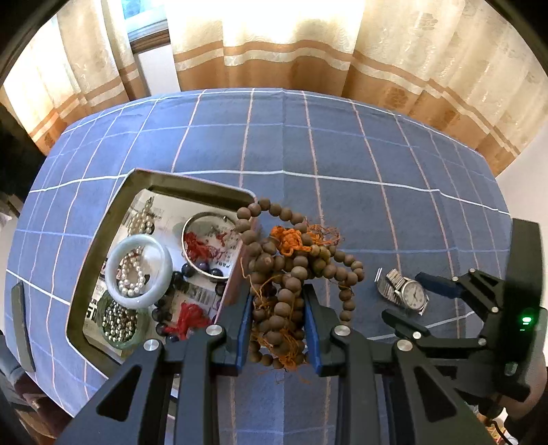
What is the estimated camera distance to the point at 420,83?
1.423ft

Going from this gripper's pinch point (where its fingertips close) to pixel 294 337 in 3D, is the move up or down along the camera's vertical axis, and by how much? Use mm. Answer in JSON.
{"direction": "down", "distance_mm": 19}

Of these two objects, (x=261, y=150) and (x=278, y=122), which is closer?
(x=261, y=150)

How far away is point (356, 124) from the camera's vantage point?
11.34 inches

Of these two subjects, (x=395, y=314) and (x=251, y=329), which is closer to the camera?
(x=251, y=329)

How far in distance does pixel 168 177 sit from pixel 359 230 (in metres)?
0.21

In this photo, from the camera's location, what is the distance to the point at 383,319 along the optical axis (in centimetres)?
17.4

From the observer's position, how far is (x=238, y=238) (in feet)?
0.66

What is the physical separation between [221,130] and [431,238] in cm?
31.9

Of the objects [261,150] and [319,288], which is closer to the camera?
[319,288]

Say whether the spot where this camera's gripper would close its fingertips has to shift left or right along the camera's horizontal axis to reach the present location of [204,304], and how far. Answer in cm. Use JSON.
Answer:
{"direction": "left", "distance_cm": 6.6}

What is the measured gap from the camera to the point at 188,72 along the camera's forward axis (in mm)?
472

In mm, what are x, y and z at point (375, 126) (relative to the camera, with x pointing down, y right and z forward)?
(-185, 168, 292)

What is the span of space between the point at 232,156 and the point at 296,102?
155mm

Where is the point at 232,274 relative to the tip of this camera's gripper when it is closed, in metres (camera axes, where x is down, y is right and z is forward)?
(-0.007, -0.031, 0.016)

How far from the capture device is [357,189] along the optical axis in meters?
0.24

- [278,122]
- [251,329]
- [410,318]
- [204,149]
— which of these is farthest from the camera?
[278,122]

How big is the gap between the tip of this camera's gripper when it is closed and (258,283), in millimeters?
28

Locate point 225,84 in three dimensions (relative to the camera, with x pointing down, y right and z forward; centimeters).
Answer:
(-47.4, -15.8, 52.2)

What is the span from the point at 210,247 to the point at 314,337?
0.14 m

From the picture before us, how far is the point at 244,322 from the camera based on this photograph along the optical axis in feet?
0.28

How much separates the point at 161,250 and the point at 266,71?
2.041 feet

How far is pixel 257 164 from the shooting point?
242 mm

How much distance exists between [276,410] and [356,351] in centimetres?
14.3

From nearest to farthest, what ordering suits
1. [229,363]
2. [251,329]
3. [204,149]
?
[229,363] < [251,329] < [204,149]

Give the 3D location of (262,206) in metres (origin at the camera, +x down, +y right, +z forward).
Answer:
(-0.016, -0.008, 0.115)

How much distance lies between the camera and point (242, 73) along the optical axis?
49.0 cm
